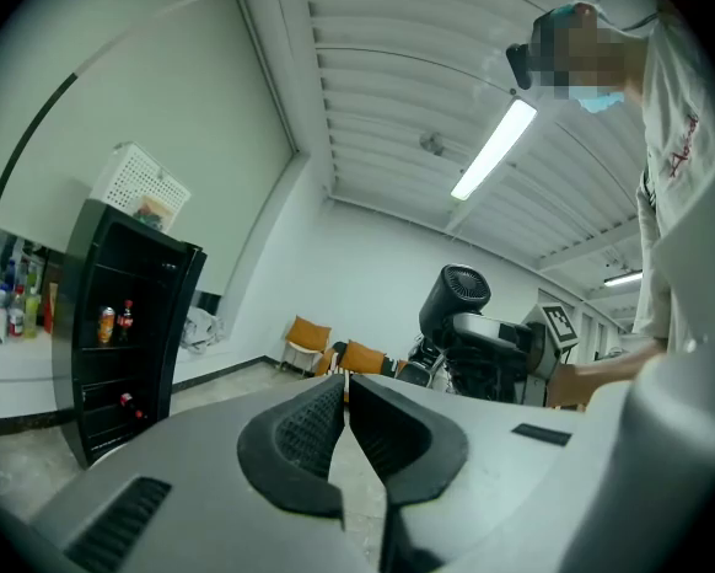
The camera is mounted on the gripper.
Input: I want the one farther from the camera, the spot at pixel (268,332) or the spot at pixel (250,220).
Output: the spot at pixel (268,332)
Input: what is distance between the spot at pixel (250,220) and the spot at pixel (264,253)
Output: 1.2 feet
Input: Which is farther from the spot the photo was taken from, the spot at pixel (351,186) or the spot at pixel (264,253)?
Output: the spot at pixel (351,186)
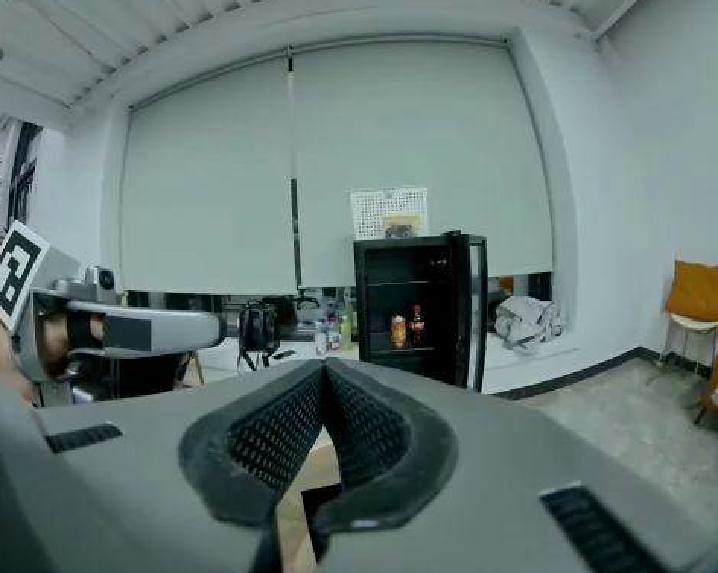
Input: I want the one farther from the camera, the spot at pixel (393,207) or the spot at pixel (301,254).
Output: the spot at pixel (301,254)
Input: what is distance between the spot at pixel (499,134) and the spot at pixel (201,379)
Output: 8.2 feet
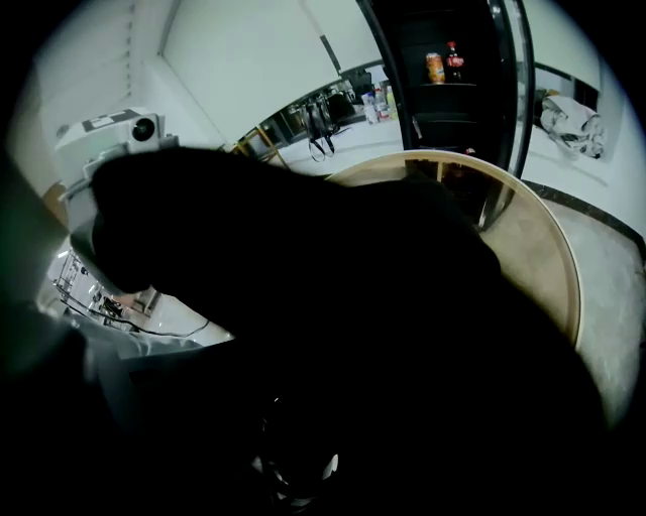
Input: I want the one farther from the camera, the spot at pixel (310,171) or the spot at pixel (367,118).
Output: the spot at pixel (310,171)
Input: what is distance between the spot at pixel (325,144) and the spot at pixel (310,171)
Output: 1.1 feet
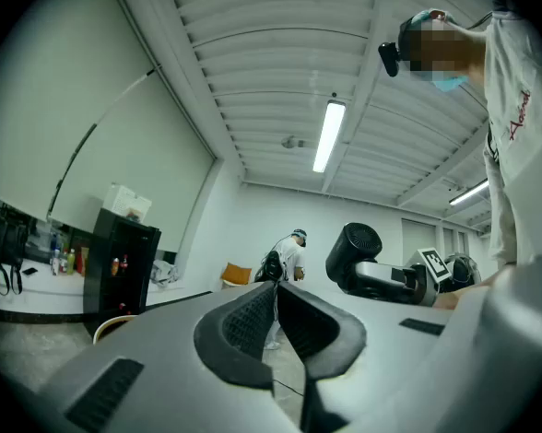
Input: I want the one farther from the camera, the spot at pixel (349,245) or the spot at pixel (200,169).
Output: the spot at pixel (200,169)
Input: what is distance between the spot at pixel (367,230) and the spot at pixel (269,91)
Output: 6.6 feet
